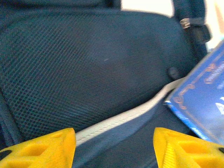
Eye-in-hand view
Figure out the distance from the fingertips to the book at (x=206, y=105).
about 0.134 m
